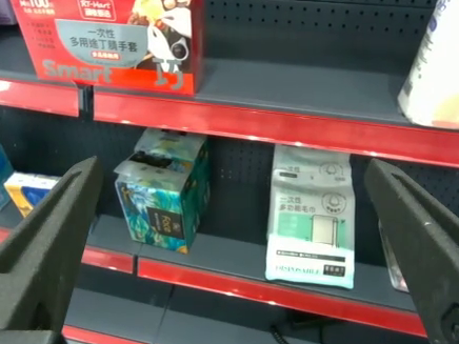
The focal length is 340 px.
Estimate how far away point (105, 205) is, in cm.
80.5
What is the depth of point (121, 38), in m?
0.42
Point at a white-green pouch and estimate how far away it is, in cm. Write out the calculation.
Pixel: (312, 211)
Endpoints: (270, 214), (354, 220)
Size in the image = sqrt((354 - 270)^2 + (220 - 214)^2) = 84 px
Real size: about 16.5 cm
Depth = focal length * real size / size in the image = 340 * 16.5 / 84 = 66.8 cm
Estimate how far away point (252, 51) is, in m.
0.56
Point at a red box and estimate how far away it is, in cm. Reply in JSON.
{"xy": [118, 37], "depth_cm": 41.7}
